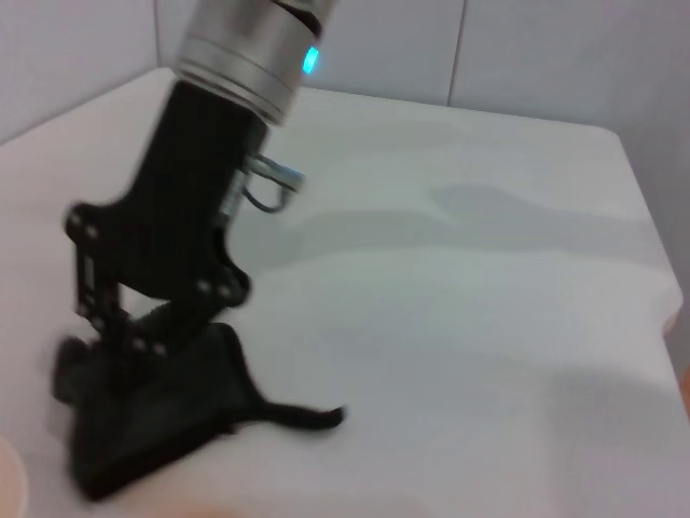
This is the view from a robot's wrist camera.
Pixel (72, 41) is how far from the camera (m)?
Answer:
about 0.68 m
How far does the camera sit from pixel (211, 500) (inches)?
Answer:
about 12 in
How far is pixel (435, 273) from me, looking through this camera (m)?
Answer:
about 0.48 m
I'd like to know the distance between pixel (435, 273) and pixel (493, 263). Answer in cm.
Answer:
about 5 cm
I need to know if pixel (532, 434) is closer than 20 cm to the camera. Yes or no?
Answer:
no
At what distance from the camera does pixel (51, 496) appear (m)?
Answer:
about 0.29 m
